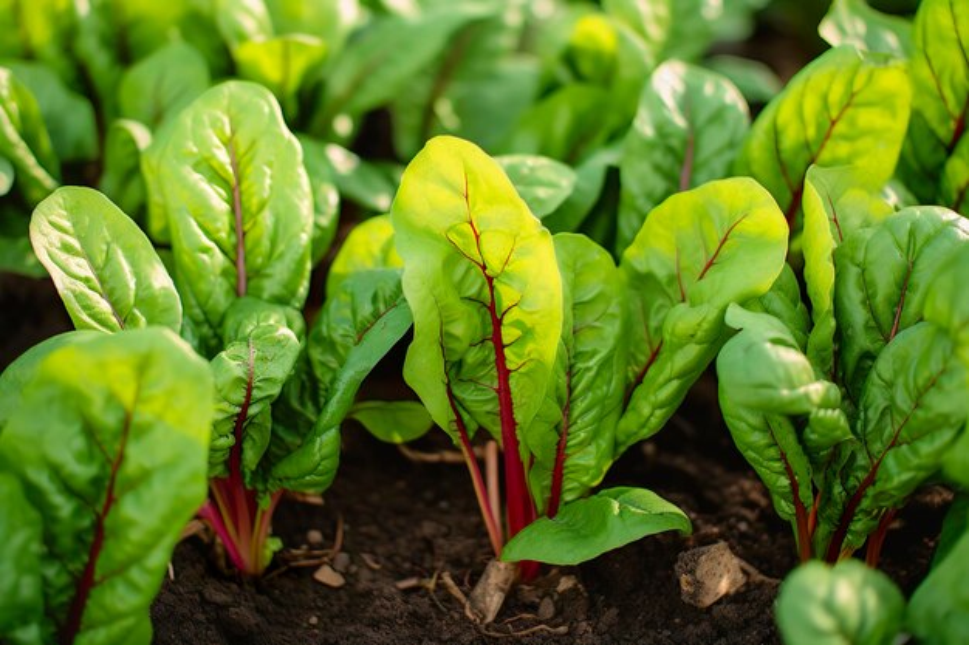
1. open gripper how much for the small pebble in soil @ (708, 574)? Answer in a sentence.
A gripper closing on the small pebble in soil @ (708, 574) needs an opening of about 0.020 m.
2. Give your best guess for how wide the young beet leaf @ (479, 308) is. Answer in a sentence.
To fit around the young beet leaf @ (479, 308), the fingers should spread 0.053 m.
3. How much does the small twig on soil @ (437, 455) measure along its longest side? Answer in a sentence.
Measured along its longest side, the small twig on soil @ (437, 455) is about 0.034 m.
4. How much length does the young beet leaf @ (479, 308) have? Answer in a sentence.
Based on the photo, the length of the young beet leaf @ (479, 308) is estimated at 0.150 m.
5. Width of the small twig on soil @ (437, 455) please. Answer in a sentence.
The small twig on soil @ (437, 455) measures 0.005 m across.
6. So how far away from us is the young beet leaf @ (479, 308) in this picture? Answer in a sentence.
In this image, the depth of the young beet leaf @ (479, 308) is roughly 0.635 m.
